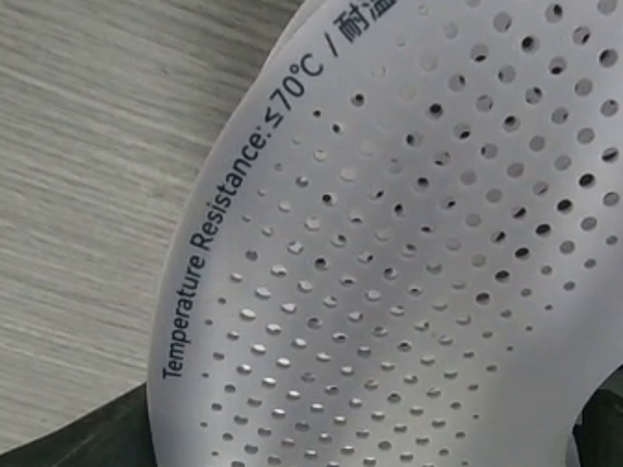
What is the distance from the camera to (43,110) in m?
0.172

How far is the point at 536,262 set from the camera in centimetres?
10.4

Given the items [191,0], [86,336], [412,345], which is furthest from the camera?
[86,336]

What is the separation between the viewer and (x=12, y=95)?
0.172m

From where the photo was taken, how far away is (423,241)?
0.340ft

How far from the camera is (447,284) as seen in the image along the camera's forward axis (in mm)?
106

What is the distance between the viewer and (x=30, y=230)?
18.5 cm

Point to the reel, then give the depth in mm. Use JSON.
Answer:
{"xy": [445, 239], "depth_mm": 103}

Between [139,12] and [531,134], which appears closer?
[531,134]

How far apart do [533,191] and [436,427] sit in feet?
0.144

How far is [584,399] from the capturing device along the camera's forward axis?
114mm

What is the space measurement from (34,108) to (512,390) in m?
0.122

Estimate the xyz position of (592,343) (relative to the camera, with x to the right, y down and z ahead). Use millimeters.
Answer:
(44, 17, 109)

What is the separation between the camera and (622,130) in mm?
95

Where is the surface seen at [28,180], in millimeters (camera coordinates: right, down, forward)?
(-66, -12, 180)

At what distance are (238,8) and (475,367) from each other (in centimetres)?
9.2

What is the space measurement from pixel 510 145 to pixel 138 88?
0.323 feet

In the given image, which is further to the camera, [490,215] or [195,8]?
[195,8]
